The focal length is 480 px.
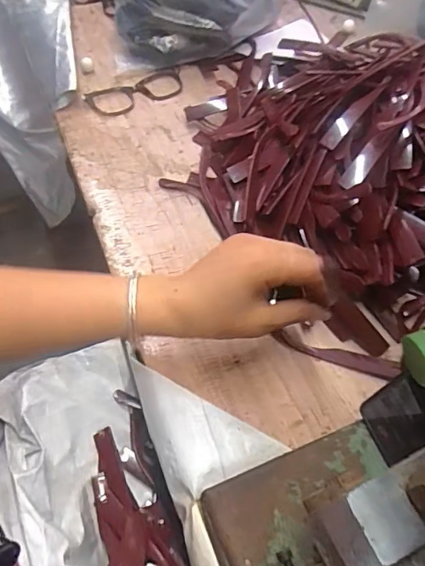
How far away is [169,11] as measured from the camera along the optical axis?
685mm

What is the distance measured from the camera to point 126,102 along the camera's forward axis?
70.2 cm

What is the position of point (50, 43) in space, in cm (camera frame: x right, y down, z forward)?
(-25.0, -36.9, 74.4)

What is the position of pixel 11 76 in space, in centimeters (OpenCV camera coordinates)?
(-43.9, -45.2, 105.6)

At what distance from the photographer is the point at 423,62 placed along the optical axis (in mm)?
545

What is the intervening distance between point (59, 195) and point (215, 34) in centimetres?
52.0

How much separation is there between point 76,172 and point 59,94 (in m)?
0.141

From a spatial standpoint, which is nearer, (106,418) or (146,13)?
(106,418)

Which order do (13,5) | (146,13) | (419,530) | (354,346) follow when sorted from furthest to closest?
(13,5) > (146,13) > (354,346) > (419,530)

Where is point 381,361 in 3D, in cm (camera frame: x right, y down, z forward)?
(16.9, 7.9, 48.4)

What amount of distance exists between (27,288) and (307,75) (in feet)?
1.485

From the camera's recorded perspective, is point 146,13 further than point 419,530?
Yes

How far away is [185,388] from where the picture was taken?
0.448 meters

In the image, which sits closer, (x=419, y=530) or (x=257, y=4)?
(x=419, y=530)

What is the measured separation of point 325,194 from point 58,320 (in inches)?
11.91

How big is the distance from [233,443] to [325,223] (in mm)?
233

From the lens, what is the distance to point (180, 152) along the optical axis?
64.9cm

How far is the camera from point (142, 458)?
541 mm

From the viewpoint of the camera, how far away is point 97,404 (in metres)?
0.546

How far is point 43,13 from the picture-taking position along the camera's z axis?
792mm

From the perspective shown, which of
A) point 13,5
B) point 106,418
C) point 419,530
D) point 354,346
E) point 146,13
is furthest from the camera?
point 13,5

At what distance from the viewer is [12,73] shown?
105.7 centimetres

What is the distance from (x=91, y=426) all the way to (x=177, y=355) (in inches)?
5.57
